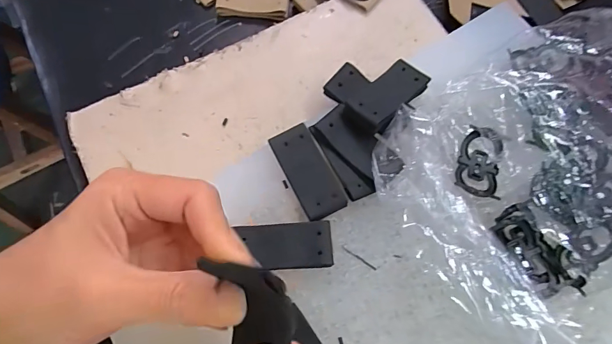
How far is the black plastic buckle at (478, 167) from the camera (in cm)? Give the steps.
Endpoints: (480, 127), (476, 196)
Real span ≈ 4.5 cm
Apparent span = √((480 − 476)² + (196 − 127)²) = 69 px
Focal length ≈ 390 px
Distance = focal length × real span ÷ apparent span = 390 × 4.5 ÷ 69 = 25.4 cm
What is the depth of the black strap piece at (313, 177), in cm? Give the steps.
Endpoints: (286, 130), (331, 214)
Real span ≈ 6.1 cm
Apparent span = √((331 − 286)² + (214 − 130)²) = 95 px
Distance = focal length × real span ÷ apparent span = 390 × 6.1 ÷ 95 = 25.0 cm
